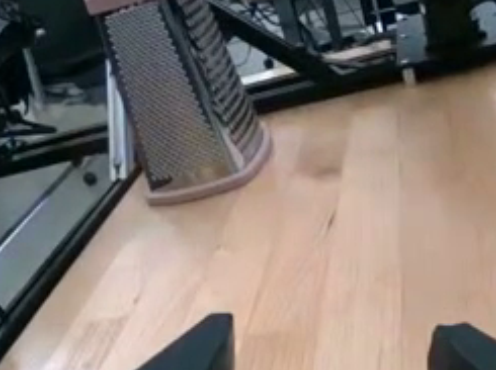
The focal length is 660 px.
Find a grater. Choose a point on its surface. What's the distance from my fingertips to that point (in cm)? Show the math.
Where the fingertips would meet: at (338, 341), depth ~ 10.9 cm
Grater: at (203, 144), depth ~ 59.1 cm
Ahead = object depth - fingertip depth = 59.1 - 10.9 = 48.2 cm
Right of the fingertips ~ -7.4 cm
Down from the fingertips ~ -9.5 cm
Distance = sqrt(ahead**2 + right**2 + down**2) = sqrt(48.2**2 + (-7.4)**2 + (-9.5)**2) = 49.7 cm
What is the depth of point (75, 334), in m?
0.459
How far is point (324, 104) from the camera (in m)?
0.728
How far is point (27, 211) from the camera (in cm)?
316.7
